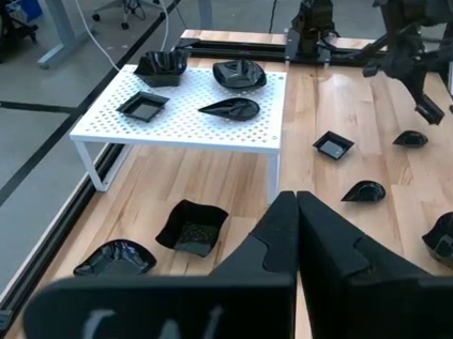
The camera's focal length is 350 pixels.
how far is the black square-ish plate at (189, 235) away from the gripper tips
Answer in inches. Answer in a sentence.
The black square-ish plate at (189, 235) is located 17.7 inches from the end effector's fingertips.
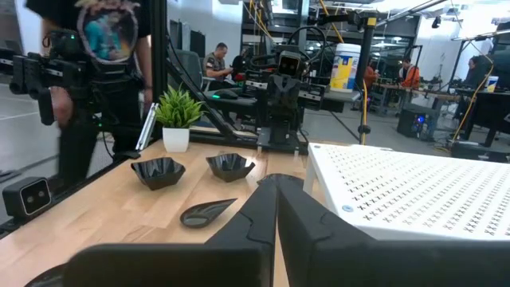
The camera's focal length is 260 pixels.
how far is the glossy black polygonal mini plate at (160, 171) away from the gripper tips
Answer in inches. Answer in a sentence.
The glossy black polygonal mini plate at (160, 171) is located 17.1 inches from the end effector's fingertips.
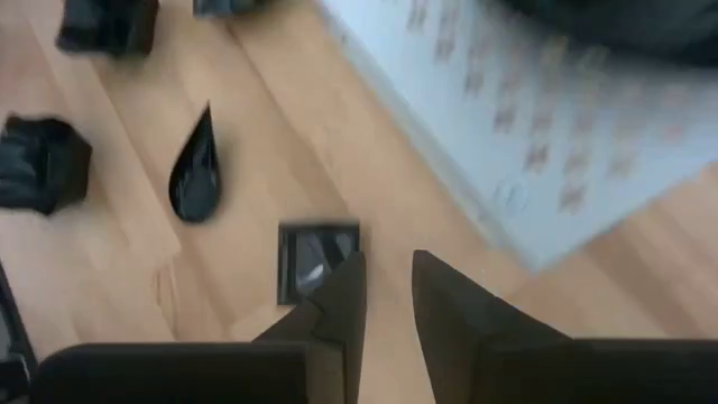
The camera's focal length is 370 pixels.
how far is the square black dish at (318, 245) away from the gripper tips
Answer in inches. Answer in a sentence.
The square black dish at (318, 245) is located 6.5 inches from the end effector's fingertips.
